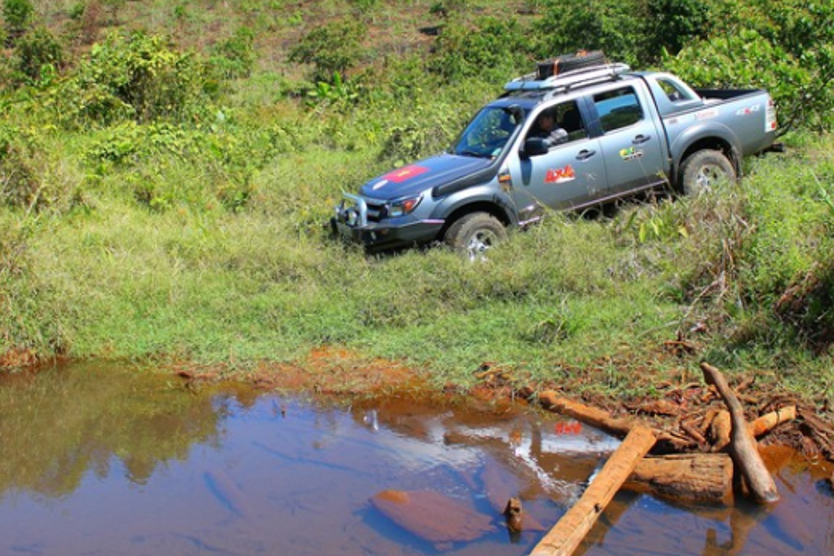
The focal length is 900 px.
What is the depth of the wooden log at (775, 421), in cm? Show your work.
Opposite edges: (751, 431), (796, 407)
Actual size: about 31.2 cm
Apparent size = sqrt((796 - 751)^2 + (431 - 407)^2) = 51 px
Distance from the camera = focal length * actual size / apparent size = 900 * 31.2 / 51 = 550.6 cm
